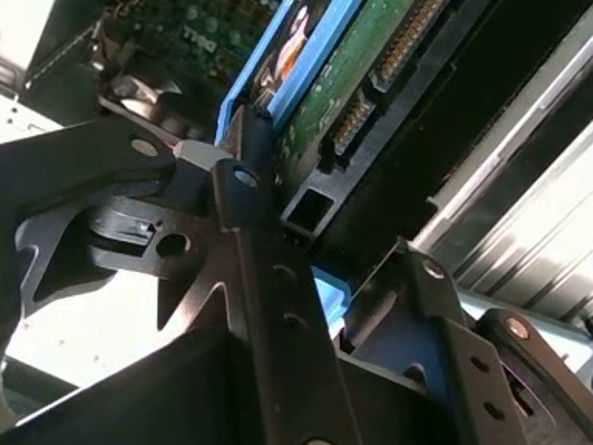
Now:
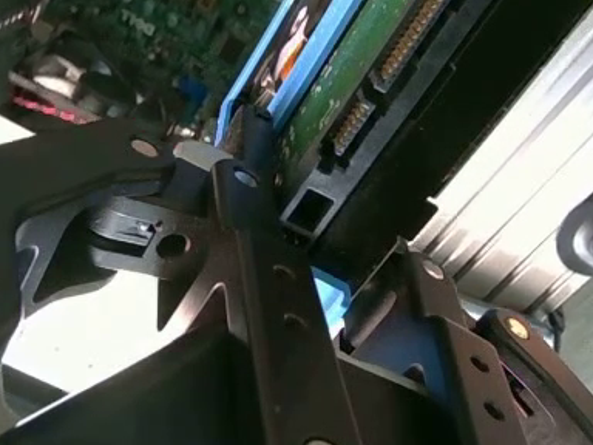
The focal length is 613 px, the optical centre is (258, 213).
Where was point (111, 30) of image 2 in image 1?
[172, 46]
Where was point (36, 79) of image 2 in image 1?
[122, 103]
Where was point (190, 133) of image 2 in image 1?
hidden
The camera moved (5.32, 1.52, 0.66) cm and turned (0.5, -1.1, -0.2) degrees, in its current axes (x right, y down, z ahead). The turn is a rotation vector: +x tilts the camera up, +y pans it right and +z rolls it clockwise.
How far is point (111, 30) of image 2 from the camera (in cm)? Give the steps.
Match in image 1: (172, 46)
Lens distortion: small
Corrected for the turn = (172, 46) rotated by (-0.5, 1.1, 0.2) degrees = (185, 52)
Shift in x = 185 - 111 = 74 px
Pixels from centre = 185 - 258 = -73 px
Depth = (focal length · move right - pixels from centre · move ahead) / shift = (613 · 5.32 - (-73) · 0.66) / 74 = (3261.16 - (-48.18)) / 74 = 3309.34 / 74 = 44.7 cm
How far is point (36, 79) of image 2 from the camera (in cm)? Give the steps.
Match in image 1: (122, 103)
Lens distortion: small
Corrected for the turn = (122, 103) rotated by (-0.5, 1.1, 0.2) degrees = (135, 108)
Shift in x = 135 - 36 = 99 px
Pixels from centre = 135 - 258 = -123 px
Depth = (focal length · move right - pixels from centre · move ahead) / shift = (613 · 5.32 - (-123) · 0.66) / 99 = (3261.16 - (-81.18)) / 99 = 3342.34 / 99 = 33.8 cm
